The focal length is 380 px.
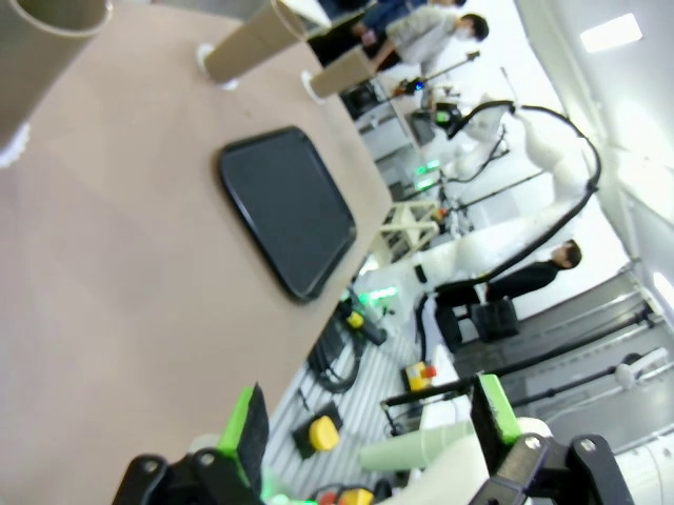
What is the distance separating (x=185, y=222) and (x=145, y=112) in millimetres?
154

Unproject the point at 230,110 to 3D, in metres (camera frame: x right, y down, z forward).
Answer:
(-0.174, -0.240, 0.580)

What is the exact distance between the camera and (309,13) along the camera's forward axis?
132.6 centimetres

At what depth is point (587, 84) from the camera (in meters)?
3.247

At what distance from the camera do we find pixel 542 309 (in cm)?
380.4

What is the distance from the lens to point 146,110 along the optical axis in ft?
1.372

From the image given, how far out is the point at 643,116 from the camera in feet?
8.003

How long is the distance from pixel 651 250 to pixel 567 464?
15.192 ft

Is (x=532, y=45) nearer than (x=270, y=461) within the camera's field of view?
No

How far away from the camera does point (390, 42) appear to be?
7.316 feet

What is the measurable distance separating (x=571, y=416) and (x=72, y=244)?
3.687 meters

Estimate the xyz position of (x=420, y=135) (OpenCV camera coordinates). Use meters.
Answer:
(0.528, -0.780, 2.315)

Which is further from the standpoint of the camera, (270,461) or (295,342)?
(270,461)

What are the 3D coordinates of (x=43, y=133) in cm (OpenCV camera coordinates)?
(-28.3, -12.1, 28.0)

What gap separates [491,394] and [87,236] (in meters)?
0.344

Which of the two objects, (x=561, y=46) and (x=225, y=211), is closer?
(x=225, y=211)

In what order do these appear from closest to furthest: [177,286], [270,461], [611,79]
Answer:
[177,286]
[270,461]
[611,79]

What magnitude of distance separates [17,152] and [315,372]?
67.4cm

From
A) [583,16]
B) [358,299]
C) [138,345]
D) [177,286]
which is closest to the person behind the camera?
[138,345]

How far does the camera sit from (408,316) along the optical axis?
1149 mm

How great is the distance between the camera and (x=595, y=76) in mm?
2973

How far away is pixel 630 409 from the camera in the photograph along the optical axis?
2.442 metres

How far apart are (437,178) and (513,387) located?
7.392 ft
